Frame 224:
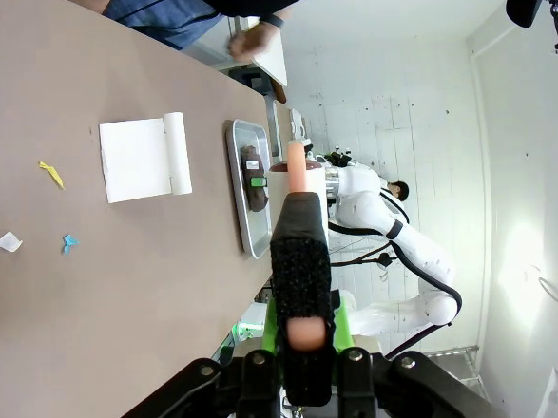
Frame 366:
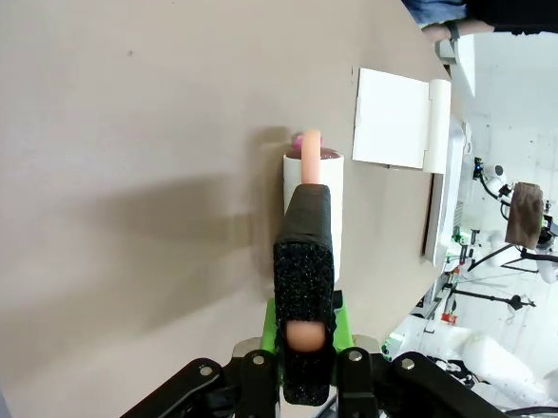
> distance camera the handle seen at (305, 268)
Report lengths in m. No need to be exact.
about 0.1 meters
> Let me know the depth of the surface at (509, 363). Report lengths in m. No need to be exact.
about 0.8 meters
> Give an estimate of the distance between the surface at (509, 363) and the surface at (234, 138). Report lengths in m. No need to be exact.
about 1.0 meters
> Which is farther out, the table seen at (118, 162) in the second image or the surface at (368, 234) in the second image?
the surface at (368, 234) in the second image
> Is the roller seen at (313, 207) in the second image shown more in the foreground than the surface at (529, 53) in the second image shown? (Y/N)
Y
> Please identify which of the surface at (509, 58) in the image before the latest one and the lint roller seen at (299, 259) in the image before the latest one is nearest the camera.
the lint roller seen at (299, 259) in the image before the latest one
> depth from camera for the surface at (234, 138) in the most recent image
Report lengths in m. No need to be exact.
about 0.2 meters
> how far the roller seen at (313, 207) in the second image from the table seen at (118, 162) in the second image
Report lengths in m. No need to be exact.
about 0.1 meters
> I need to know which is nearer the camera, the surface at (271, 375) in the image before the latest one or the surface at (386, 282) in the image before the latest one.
the surface at (271, 375) in the image before the latest one
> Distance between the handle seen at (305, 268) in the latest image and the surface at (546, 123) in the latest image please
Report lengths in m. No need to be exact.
about 3.7 meters
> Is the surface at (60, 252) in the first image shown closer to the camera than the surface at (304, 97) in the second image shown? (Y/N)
N
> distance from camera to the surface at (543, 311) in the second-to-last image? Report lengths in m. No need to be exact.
about 2.0 meters
